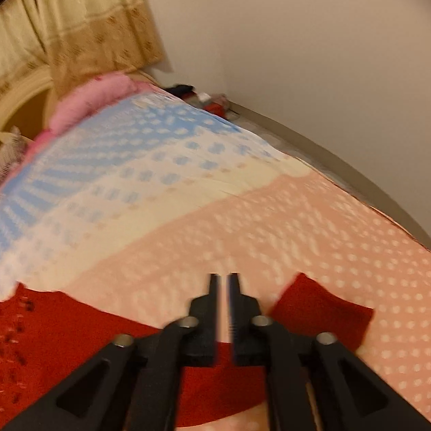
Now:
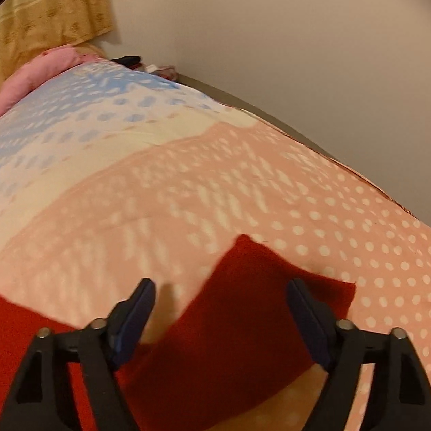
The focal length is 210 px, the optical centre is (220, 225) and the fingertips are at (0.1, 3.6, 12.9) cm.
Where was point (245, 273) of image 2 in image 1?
[301, 298]
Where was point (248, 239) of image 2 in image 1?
[304, 276]
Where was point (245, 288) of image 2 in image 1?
[300, 308]
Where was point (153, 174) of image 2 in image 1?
[233, 221]
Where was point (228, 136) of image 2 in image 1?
[288, 188]
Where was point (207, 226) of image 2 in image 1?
[276, 264]
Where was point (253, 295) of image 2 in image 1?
[305, 313]
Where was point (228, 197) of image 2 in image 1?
[290, 243]
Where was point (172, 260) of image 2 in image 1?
[252, 288]
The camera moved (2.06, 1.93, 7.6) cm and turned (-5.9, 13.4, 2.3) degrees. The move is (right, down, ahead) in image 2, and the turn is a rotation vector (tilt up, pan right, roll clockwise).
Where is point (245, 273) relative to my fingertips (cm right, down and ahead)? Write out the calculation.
Match in image 1: (301, 298)
Lens distortion: too large to triangulate
Estimated depth ≈ 14.3 cm
Right of the camera = (x - centre x) × depth / focal length = (245 - 220) × 14.3 / 210 = 1.7 cm
Down from the camera = (y - centre y) × depth / focal length = (273 - 225) × 14.3 / 210 = 3.3 cm
Offset = (right, down, depth) - fingertips = (1.7, 3.3, 14.3) - (0.1, 3.6, 12.9) = (1.6, -0.3, 1.4) cm
Between the fingers? maybe
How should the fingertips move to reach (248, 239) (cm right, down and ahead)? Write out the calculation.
Match in image 1: (304, 276)
Lens distortion: too large to triangulate
Estimated depth ≈ 15.8 cm
Right of the camera = (x - centre x) × depth / focal length = (248 - 220) × 15.8 / 210 = 2.1 cm
Down from the camera = (y - centre y) × depth / focal length = (239 - 225) × 15.8 / 210 = 1.1 cm
Offset = (right, down, depth) - fingertips = (2.1, 1.1, 15.8) - (0.1, 3.6, 12.9) = (2.0, -2.5, 2.9) cm
Between the fingers? no
